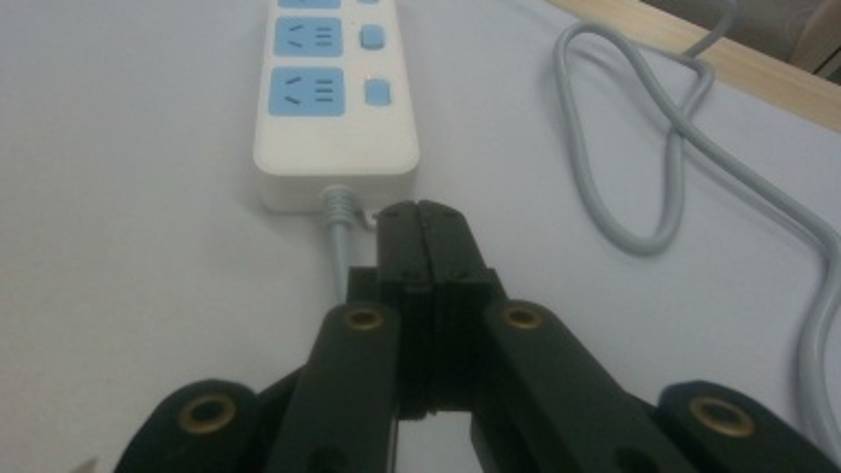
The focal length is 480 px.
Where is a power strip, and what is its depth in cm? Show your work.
Location: (333, 82)
Opposite edges: (260, 88), (408, 88)
Span in the image = 408 - 260 = 148 px
Physical span: about 7.0 cm
Depth = focal length * physical span / span in the image = 480 * 7.0 / 148 = 22.7 cm
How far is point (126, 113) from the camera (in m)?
0.248
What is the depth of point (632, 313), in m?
0.201
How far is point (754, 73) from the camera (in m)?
0.328
